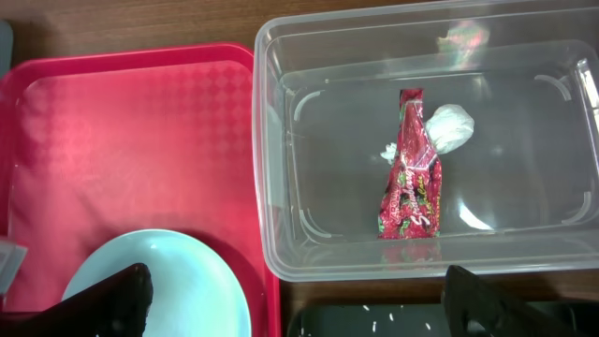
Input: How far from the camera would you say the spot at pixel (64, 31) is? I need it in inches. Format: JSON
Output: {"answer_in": 13.6}
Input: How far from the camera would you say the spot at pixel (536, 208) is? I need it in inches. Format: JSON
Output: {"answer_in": 11.2}
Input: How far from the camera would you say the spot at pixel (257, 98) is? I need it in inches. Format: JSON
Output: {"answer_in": 8.4}
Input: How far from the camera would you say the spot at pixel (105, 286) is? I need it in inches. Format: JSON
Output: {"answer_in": 2.9}
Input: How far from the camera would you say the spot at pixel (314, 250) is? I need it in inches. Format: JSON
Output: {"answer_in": 10.9}
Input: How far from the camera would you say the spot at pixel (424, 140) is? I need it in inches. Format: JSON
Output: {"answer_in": 10.3}
